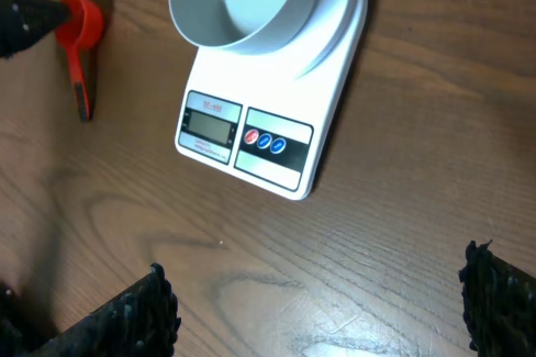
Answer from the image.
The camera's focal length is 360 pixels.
Prompt: Is the white scale at pixel (267,95) at a distance of at most 30 centimetres from the gripper's fingertips, in a straight line?
Response: Yes.

Prompt: Moving the gripper 9 centimetres ahead, are its fingertips left short of the red button at pixel (252,134)?
Response: Yes.

Prompt: Does the red button at pixel (252,134) lie to the right of the claw here?
Response: No.

